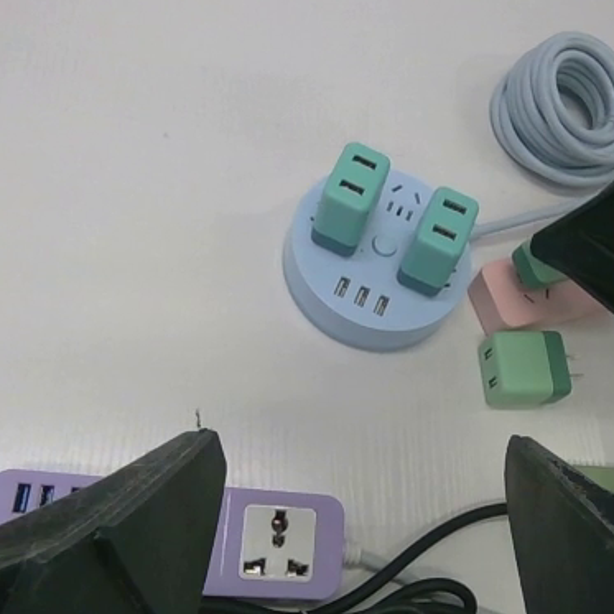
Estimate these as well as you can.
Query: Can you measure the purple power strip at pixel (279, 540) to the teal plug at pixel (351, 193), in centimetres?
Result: Around 17.2 cm.
